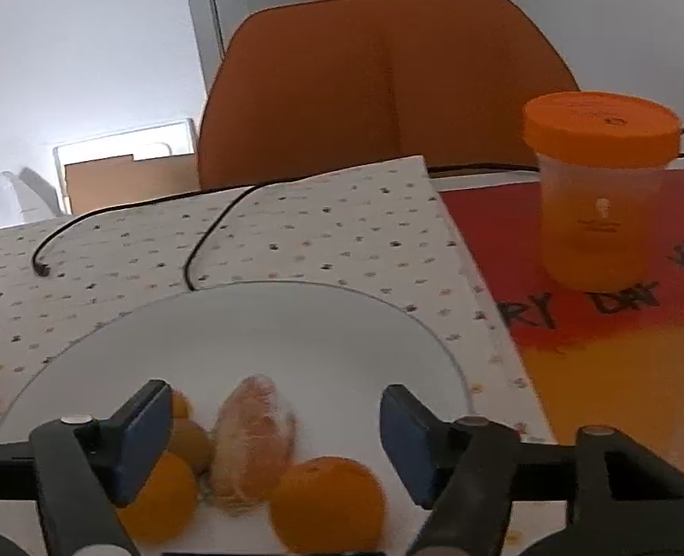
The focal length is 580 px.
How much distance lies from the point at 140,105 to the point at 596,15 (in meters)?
1.295

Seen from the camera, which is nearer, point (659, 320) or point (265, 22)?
point (659, 320)

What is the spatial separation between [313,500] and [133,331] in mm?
156

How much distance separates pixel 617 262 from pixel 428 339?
155 mm

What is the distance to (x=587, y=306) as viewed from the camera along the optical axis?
13.10 inches

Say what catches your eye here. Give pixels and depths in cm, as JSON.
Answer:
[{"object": "white plate", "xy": [304, 334], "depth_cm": 29.7}, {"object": "brownish round fruit", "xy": [192, 441], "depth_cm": 23.3}, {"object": "orange-lidded jar", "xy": [597, 186], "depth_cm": 30.5}]

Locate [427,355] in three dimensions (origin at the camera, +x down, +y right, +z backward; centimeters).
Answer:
(3.4, 3.8, -25.3)

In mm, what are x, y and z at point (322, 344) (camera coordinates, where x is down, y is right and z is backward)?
(33, -10, -291)

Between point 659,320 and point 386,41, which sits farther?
point 386,41

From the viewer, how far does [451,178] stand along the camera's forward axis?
0.521 meters

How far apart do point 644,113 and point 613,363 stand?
0.496 feet

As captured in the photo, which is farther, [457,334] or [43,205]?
[43,205]

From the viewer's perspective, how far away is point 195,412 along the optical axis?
27.4 cm

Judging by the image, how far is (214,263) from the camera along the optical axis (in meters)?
0.414

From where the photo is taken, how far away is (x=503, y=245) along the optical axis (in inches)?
16.07

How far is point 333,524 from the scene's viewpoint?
18.1cm

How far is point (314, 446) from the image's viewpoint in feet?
0.822

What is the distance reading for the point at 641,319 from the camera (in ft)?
1.034
